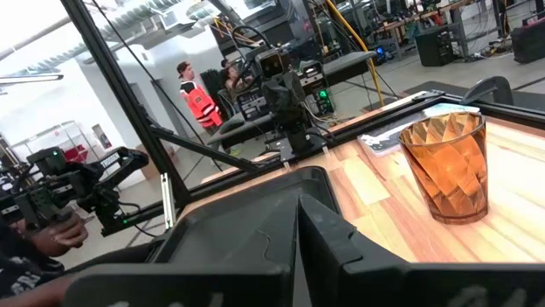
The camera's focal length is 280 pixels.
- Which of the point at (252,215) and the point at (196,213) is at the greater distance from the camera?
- The point at (196,213)
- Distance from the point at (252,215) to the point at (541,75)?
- Around 3389 mm
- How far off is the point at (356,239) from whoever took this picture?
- Around 69 mm
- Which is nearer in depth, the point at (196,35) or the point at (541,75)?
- The point at (541,75)
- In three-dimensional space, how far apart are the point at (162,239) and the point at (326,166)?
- Around 395 mm
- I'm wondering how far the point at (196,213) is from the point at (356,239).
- Around 629 mm
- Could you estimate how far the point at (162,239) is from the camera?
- Around 615 mm
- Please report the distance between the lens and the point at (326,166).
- Around 629 mm
